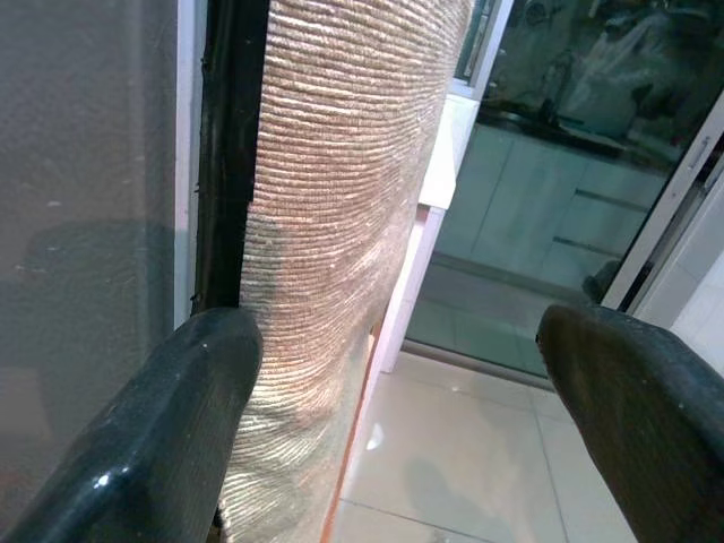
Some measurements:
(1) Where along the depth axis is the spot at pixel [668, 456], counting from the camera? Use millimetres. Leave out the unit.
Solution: 64
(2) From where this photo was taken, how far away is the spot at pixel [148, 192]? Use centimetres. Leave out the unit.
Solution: 10.7
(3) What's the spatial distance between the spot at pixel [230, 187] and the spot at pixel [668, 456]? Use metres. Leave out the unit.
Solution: 0.090
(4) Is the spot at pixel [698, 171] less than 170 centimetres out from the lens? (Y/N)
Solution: Y
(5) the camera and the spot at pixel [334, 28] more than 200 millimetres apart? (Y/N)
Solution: N
